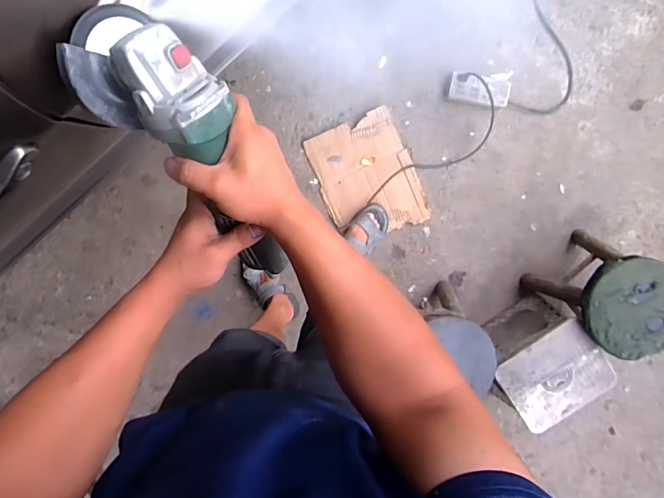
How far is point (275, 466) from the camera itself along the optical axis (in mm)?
317

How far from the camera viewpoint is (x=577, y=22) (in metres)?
1.295

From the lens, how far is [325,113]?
4.029ft

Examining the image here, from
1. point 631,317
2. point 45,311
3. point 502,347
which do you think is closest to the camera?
point 631,317

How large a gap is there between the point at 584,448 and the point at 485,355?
0.773m

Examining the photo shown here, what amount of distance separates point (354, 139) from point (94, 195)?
786 millimetres

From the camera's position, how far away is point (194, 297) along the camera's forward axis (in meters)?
1.310

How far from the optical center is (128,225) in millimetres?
1250

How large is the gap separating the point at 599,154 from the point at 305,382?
124.2 centimetres

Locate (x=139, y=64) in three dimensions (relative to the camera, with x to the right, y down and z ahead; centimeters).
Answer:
(-14.9, -14.3, 31.1)

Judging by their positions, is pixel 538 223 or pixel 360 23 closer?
pixel 360 23

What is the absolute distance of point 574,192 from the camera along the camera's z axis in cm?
138.4

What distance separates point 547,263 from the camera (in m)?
1.409

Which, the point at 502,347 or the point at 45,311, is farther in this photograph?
the point at 502,347

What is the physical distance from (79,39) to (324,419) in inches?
15.05

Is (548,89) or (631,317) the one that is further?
(548,89)

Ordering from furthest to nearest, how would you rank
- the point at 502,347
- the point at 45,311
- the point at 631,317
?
the point at 502,347
the point at 45,311
the point at 631,317

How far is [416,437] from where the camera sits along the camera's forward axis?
0.332m

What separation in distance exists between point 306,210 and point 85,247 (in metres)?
1.121

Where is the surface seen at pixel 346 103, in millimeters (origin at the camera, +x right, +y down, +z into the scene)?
(40, -434, 1240)

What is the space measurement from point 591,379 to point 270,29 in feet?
4.352

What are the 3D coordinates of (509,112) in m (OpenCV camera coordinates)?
(0.548, -0.427, 1.324)

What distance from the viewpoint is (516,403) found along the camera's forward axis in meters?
1.195
